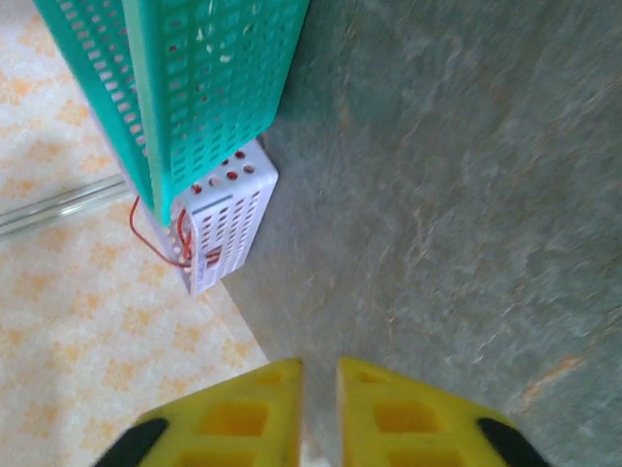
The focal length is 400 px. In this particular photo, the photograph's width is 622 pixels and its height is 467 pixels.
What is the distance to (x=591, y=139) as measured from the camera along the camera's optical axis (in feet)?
0.412

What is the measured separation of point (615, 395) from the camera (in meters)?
0.159

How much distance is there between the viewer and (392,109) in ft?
0.633

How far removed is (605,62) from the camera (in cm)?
11.4

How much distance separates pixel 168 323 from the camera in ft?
2.443

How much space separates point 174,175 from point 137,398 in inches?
23.90

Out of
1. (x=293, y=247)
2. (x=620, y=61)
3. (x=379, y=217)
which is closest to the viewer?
(x=620, y=61)

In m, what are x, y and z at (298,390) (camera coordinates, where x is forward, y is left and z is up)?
(0.079, 0.002, -0.031)

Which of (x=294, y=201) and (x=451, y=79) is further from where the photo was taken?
(x=294, y=201)

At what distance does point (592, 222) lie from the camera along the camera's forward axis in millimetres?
137

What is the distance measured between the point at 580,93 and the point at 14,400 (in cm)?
82.2

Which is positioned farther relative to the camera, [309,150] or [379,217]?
[309,150]

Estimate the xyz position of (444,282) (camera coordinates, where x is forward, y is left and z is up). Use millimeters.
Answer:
(217, -73, -27)

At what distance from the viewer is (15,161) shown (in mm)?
622

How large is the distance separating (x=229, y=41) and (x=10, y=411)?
733mm

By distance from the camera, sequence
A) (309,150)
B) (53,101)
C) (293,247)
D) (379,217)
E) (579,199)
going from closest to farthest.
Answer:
(579,199)
(379,217)
(309,150)
(293,247)
(53,101)

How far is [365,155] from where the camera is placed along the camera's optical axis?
22.6 cm

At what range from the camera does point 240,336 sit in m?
0.770

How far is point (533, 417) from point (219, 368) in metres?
0.625

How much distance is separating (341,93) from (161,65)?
11.1 cm

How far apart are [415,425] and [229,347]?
0.730m

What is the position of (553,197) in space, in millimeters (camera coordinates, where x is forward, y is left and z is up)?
(145, -91, 14)

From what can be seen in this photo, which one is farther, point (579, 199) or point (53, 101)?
point (53, 101)
